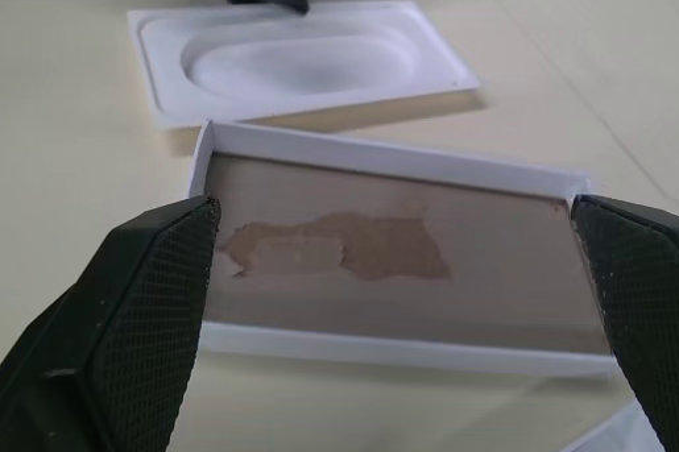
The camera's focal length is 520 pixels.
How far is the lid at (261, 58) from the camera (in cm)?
29.5
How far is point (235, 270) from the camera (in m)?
0.193
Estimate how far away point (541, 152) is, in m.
0.267
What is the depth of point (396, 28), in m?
0.319
